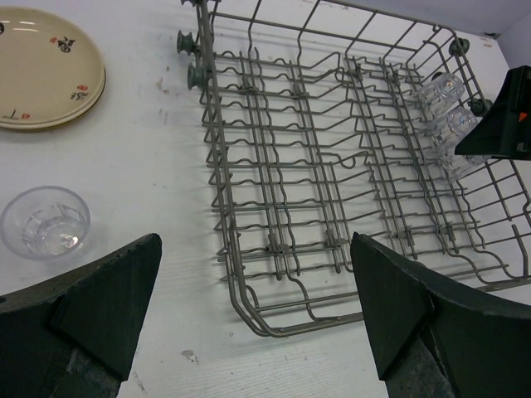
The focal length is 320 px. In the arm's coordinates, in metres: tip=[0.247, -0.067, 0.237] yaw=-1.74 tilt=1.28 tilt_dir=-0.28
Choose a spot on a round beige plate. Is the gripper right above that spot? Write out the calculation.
Round beige plate: pixel (52, 70)
Spot straight below the gripper: (190, 305)
Error right in the image ~ -0.180 m
Error up in the image ~ 0.243 m
Image right, in the arm's axes = (cos(yaw), sin(yaw)) = (cos(-1.74), sin(-1.74)) = (-0.168, -0.986)
Image up, in the arm's axes = (-sin(yaw), cos(yaw)) = (0.986, -0.168)
Move = error right * image right + error up * image up = -0.180 * (-0.168, -0.986) + 0.243 * (0.986, -0.168) = (0.270, 0.137) m
Target = tip + move = (0.247, -0.067) + (0.270, 0.137) = (0.517, 0.070) m
Length of the move = sqrt(0.270**2 + 0.137**2) = 0.303 m
Lined up (within 0.02 m)? 0.303 >= 0.02, so no
